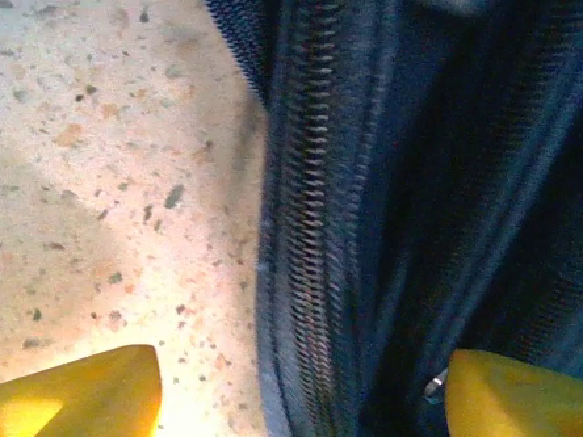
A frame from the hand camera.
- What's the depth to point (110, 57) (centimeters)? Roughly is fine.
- around 8 centimeters
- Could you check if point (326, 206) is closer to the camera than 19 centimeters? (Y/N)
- Y
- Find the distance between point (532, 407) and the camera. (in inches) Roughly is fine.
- around 3 inches
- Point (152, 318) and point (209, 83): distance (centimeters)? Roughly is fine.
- around 5 centimeters
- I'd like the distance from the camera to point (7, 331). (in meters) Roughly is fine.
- around 0.09 meters
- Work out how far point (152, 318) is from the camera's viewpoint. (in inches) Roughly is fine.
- around 5 inches
